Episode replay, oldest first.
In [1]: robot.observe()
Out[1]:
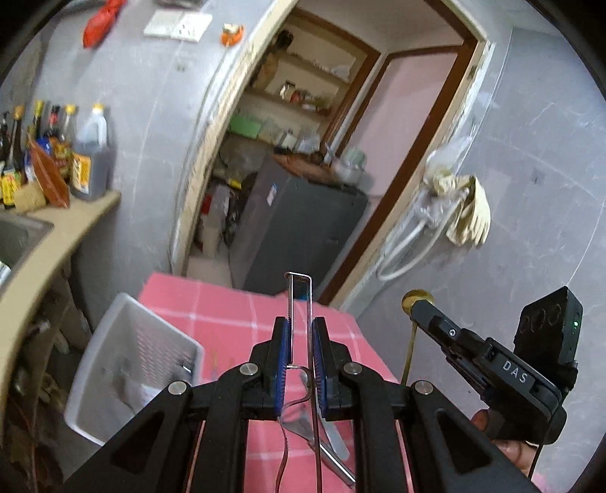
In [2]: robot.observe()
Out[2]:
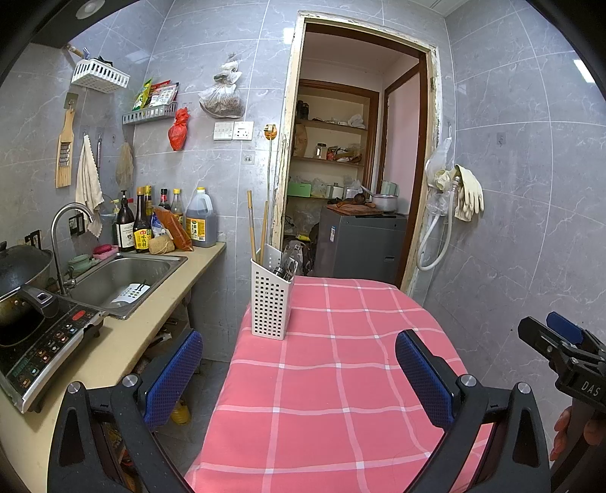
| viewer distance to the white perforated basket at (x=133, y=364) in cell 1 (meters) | 0.170 |
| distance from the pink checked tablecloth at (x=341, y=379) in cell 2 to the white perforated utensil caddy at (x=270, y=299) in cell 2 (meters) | 0.195 |
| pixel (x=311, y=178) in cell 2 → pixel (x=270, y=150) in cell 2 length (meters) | 1.416 |
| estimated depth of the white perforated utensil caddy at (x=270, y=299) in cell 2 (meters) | 0.436 |
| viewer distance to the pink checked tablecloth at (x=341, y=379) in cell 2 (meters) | 0.365 |
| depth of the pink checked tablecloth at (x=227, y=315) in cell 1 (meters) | 0.371 |
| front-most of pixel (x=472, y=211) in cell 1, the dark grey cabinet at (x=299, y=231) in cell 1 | pixel (x=472, y=211) in cell 1 |
